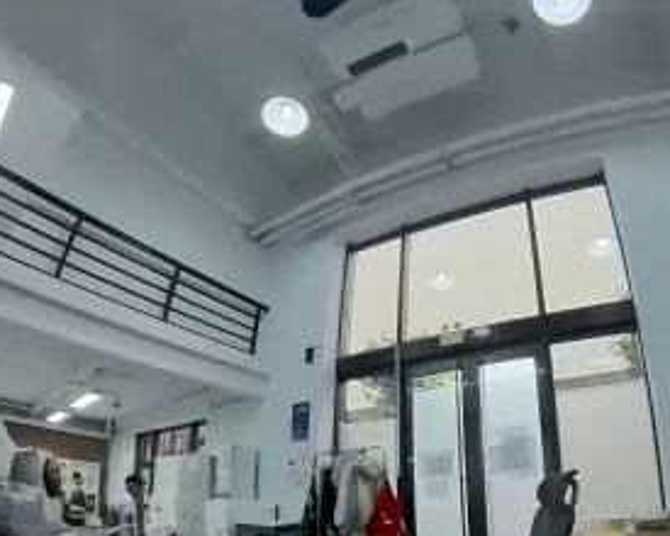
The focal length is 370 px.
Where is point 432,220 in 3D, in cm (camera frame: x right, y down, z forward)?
(84.1, -45.2, 340.4)

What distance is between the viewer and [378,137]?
141.19 inches

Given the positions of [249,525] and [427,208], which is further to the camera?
[427,208]

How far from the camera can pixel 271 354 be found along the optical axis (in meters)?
3.491

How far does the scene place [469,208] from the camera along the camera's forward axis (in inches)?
126.46

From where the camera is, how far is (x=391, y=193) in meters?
3.446

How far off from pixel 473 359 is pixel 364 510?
1308 millimetres

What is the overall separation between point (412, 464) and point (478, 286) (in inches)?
57.16

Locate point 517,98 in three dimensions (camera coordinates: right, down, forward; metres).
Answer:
(1.345, -1.494, 2.889)

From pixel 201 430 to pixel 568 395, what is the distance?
3.564 meters

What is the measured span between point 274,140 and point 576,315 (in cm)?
317.3

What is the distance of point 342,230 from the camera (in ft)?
12.260

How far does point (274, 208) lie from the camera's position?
4338 mm

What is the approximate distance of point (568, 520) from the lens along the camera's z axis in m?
0.653

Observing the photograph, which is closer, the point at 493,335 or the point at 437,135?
the point at 493,335

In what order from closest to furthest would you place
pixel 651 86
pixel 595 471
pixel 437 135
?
pixel 595 471
pixel 651 86
pixel 437 135

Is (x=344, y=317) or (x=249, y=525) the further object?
(x=344, y=317)

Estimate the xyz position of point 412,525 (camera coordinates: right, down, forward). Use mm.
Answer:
(414, 1746, 2128)

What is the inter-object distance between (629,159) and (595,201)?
410mm

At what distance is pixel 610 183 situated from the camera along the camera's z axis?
7.322 ft

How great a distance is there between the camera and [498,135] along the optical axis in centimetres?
277.6

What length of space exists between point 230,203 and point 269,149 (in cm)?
62.4

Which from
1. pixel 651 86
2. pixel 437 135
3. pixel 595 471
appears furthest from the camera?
pixel 437 135
